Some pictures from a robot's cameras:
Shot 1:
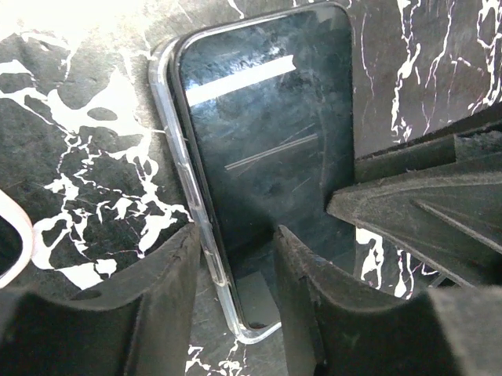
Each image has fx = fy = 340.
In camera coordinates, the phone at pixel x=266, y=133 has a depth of 13.5 centimetres.
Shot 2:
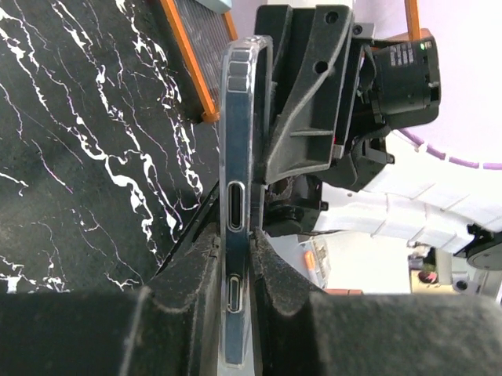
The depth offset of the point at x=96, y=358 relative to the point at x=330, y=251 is -99.2 centimetres.
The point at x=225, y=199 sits 11.3 centimetres from the camera.
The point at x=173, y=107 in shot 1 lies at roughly 12.1 centimetres from the camera.
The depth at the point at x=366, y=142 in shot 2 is 33.9 centimetres.
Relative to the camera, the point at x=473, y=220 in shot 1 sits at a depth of 13.6 centimetres.
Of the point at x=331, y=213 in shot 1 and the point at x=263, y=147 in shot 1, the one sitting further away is the point at x=331, y=213 in shot 1.
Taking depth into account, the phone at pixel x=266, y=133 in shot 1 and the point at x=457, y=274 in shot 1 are 10.1 centimetres apart.
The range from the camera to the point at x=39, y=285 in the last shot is 25.1 centimetres.
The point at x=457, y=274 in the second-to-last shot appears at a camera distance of 14.6 centimetres.
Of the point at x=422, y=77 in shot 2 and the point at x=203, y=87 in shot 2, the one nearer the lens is the point at x=422, y=77 in shot 2.
